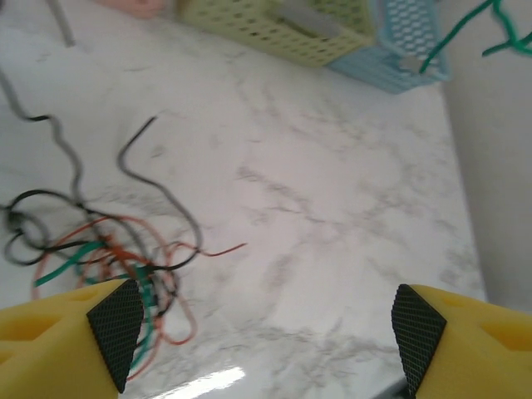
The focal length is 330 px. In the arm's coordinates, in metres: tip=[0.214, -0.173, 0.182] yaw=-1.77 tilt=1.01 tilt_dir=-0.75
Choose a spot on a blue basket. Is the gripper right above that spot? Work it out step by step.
Blue basket: pixel (388, 66)
Where the gripper would land: (110, 294)
Gap right in the picture ≈ 0.297 m
Gap up in the picture ≈ 0.304 m
Picture right, in the arm's axes = (cos(yaw), sin(yaw)) = (cos(-1.77), sin(-1.77)) = (-0.198, -0.980)
Picture up, in the arm's axes = (-sin(yaw), cos(yaw)) = (0.980, -0.198)
Move = gap right * picture right + gap up * picture up = 0.297 * (-0.198, -0.980) + 0.304 * (0.980, -0.198) = (0.239, -0.351) m
Target = tip + move = (0.214, -0.173) + (0.239, -0.351) = (0.453, -0.524) m
Distance to move = sqrt(0.239^2 + (-0.351)^2) = 0.425 m
Lined up (within 0.02 m)? 0.425 >= 0.02, so no
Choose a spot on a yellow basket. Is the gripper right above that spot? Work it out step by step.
Yellow basket: pixel (250, 22)
Where the gripper would land: (110, 294)
Gap right in the picture ≈ 0.079 m
Gap up in the picture ≈ 0.252 m
Picture right, in the arm's axes = (cos(yaw), sin(yaw)) = (cos(-1.77), sin(-1.77)) = (-0.198, -0.980)
Picture up, in the arm's axes = (-sin(yaw), cos(yaw)) = (0.980, -0.198)
Move = gap right * picture right + gap up * picture up = 0.079 * (-0.198, -0.980) + 0.252 * (0.980, -0.198) = (0.231, -0.127) m
Target = tip + move = (0.214, -0.173) + (0.231, -0.127) = (0.445, -0.300) m
Distance to move = sqrt(0.231^2 + (-0.127)^2) = 0.264 m
Lined up (within 0.02 m)? 0.264 >= 0.02, so no
